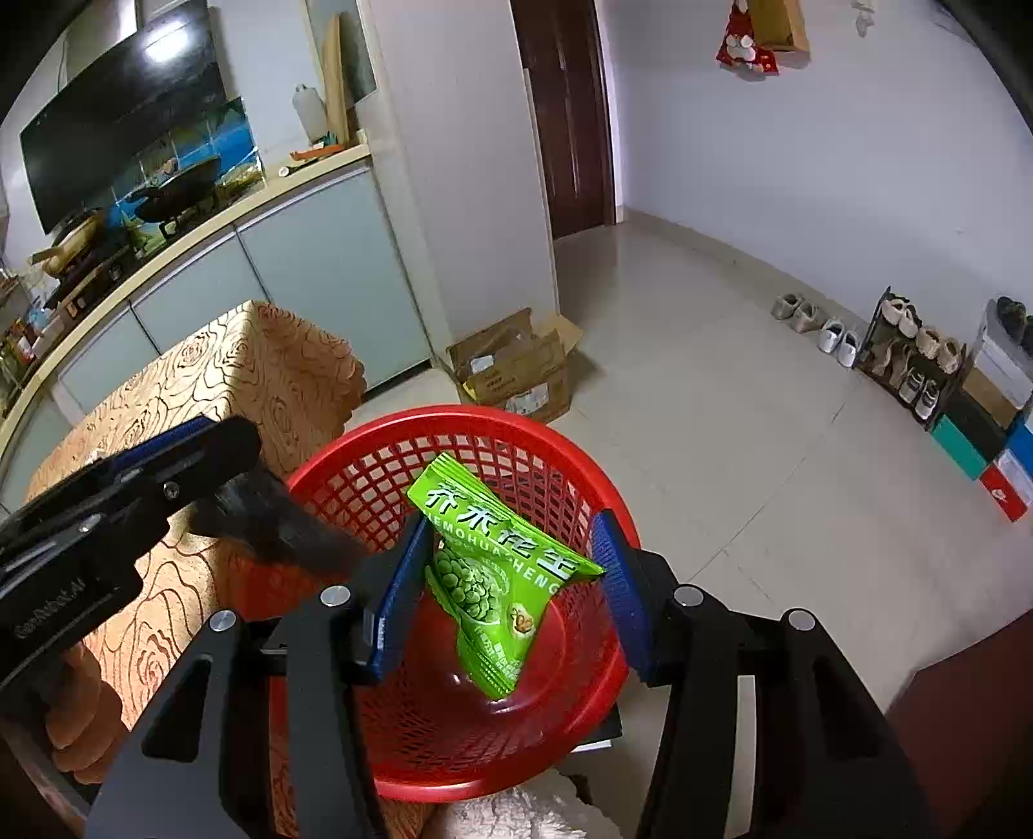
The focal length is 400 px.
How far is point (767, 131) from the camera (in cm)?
99.8
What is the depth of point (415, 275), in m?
1.006
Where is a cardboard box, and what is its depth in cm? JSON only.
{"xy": [511, 365], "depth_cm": 92.2}
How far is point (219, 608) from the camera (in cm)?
15.7
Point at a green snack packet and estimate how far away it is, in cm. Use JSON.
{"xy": [496, 572], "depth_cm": 10.0}
